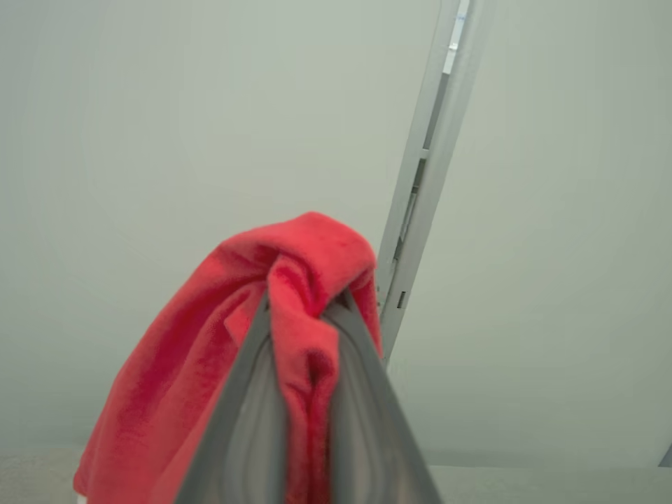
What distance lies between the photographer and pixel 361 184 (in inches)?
22.32

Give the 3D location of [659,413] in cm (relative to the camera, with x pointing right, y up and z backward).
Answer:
(79.2, -39.7, -89.3)

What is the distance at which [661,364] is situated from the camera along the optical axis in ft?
2.757

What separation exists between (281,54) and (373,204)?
0.272 metres

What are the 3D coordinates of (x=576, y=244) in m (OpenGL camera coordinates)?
(0.452, 0.014, -0.688)

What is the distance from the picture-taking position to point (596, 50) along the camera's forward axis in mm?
580

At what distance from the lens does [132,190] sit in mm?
486

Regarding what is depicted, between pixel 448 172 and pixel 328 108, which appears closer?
pixel 328 108

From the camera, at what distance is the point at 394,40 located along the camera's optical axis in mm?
514

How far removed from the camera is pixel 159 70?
45.0 cm

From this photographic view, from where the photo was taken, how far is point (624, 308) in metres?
0.760

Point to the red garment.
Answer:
(177,379)

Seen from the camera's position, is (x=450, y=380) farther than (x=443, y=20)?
Yes

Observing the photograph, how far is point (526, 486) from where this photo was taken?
485 millimetres

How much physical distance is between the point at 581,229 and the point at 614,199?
0.082 meters

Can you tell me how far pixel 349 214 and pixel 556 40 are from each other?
0.429m

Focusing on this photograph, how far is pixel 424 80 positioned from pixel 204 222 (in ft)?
1.352

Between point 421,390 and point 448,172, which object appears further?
point 421,390
